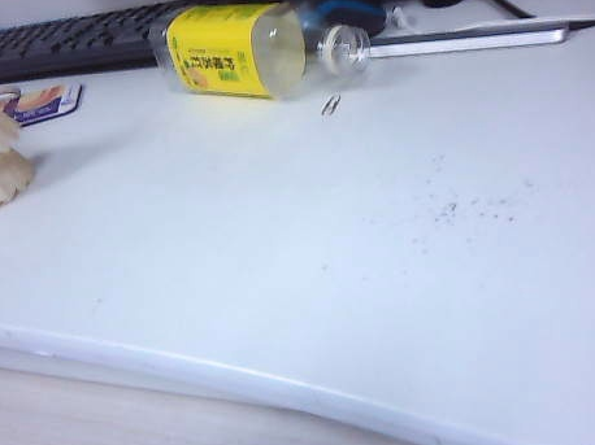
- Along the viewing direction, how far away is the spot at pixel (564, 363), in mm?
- ~198 millimeters
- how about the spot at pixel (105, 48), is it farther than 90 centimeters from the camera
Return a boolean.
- False
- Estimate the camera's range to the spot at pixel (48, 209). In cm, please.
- ~38 centimeters
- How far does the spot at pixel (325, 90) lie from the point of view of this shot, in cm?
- ~43 centimeters
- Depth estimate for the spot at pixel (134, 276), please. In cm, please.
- ~30 centimeters
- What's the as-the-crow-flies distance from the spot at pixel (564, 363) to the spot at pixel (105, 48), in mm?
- ~493 millimeters
